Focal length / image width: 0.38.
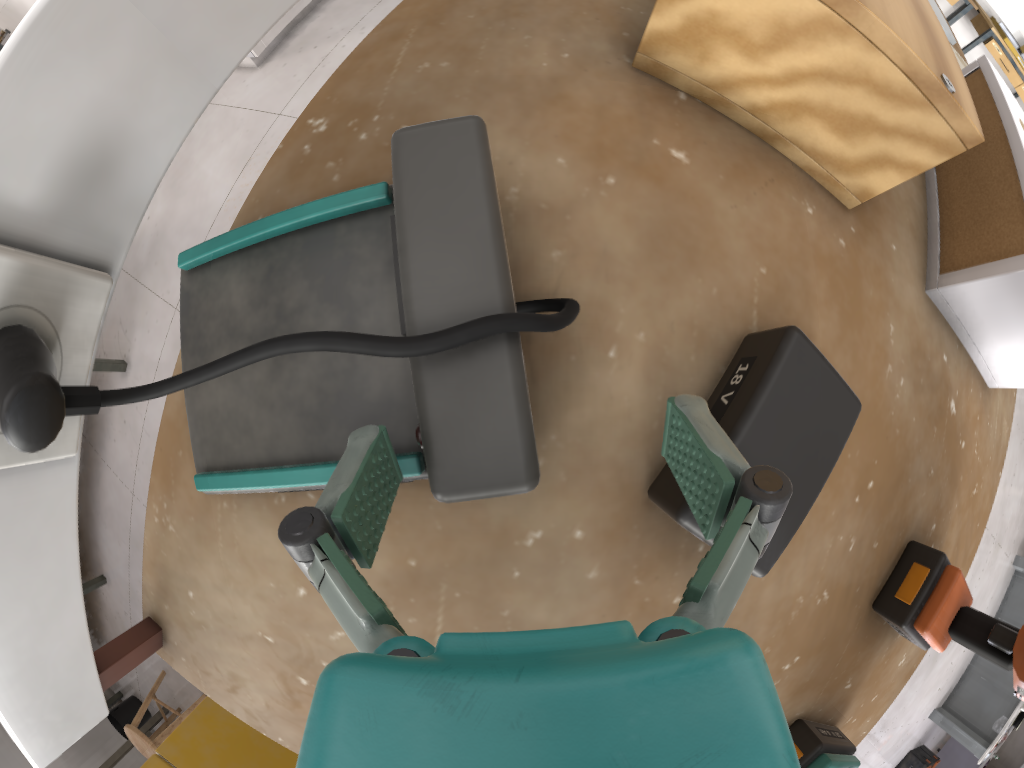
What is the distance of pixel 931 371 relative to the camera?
0.207m

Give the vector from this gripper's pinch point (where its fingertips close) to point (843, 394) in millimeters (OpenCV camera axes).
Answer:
(169, -14, 21)

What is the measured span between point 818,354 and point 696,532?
0.356ft

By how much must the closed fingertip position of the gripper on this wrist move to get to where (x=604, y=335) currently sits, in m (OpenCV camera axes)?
(0.044, -0.045, 0.071)

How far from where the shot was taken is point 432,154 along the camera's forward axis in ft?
0.427

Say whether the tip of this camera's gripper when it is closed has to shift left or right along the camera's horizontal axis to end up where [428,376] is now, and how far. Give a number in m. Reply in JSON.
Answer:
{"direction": "left", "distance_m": 0.034}

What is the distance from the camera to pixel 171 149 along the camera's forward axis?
0.324 ft

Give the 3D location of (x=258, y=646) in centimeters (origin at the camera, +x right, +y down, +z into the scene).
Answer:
(-19.1, 19.7, 20.6)

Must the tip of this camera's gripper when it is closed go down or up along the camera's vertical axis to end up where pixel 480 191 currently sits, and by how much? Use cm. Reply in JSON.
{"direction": "up", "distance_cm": 8.9}

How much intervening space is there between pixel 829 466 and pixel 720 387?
0.077 meters

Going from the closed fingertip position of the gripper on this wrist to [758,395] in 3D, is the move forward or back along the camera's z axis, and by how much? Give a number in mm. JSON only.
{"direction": "forward", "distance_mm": 23}

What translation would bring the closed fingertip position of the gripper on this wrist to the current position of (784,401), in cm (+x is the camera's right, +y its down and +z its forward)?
(12.4, -1.1, 2.1)

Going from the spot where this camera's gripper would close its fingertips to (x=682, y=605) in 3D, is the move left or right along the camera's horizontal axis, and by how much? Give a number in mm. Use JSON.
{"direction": "right", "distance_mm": 30}

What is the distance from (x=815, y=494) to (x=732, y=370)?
8.3 cm

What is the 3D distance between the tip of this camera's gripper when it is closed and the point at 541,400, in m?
0.072

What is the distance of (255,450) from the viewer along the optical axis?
17.5 centimetres

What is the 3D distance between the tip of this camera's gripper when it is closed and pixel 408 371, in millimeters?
71

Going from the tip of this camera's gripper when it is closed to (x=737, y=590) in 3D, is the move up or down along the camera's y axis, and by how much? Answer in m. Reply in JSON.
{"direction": "down", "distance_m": 0.026}

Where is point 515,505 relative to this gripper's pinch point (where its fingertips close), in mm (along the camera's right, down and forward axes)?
(-4, 46, 71)

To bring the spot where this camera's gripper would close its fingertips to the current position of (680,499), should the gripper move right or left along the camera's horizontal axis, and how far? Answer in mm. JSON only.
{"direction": "right", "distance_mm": 72}
